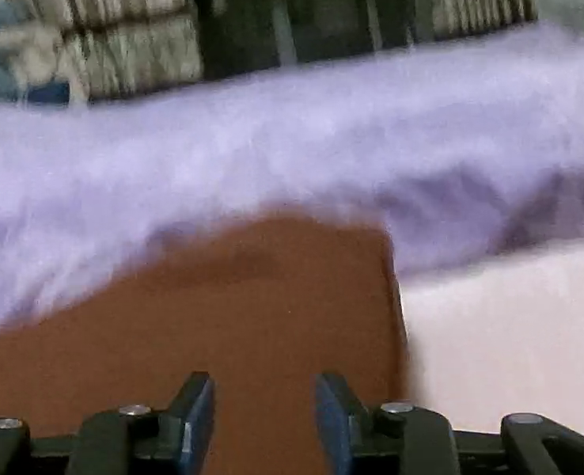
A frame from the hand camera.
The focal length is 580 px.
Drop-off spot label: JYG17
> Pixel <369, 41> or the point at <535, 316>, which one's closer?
The point at <535, 316>, by the look of it.
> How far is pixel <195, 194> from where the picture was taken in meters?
It's 0.67 meters away.
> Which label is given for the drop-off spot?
The drop-off spot is labelled JYG17.
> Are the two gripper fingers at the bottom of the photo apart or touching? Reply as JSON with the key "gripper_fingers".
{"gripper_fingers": "apart"}
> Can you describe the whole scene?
Dark gripper parts run along the bottom edge, in front of a plain brown expanse that looks like cloth. Behind it lies pale purple fabric, with a whitish area to the right. Blurry, dark and patterned shapes fill the background at the top.
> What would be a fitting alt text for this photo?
A blurry close view from above a gripper shows a brown surface or cloth in front of rumpled lavender fabric.
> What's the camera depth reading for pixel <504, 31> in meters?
Approximately 2.29 meters.
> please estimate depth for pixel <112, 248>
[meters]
Maybe 0.58 meters.
